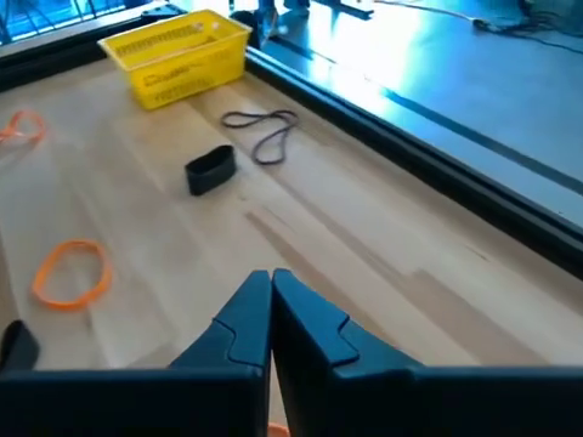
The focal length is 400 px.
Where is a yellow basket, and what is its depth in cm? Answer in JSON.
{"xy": [177, 55], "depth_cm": 41.9}
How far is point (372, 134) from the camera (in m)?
0.36
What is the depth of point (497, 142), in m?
1.68
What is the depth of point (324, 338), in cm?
6.7
